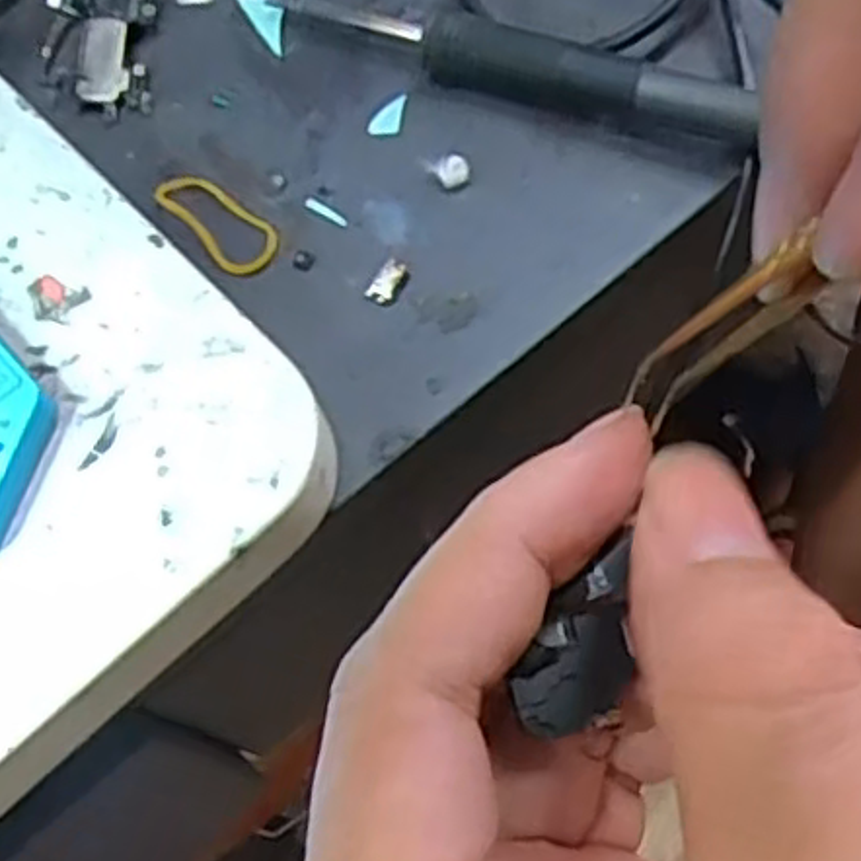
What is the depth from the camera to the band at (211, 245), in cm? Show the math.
Edge pixels: (158, 185), (270, 266)
True span parallel to the image plane: about 3.4 cm
Apparent span = sqrt((270 - 158)^2 + (266 - 185)^2) = 138 px
Focal length: about 1090 px
Distance from the camera = focal length * true span / apparent span = 1090 * 3.4 / 138 = 26.9 cm
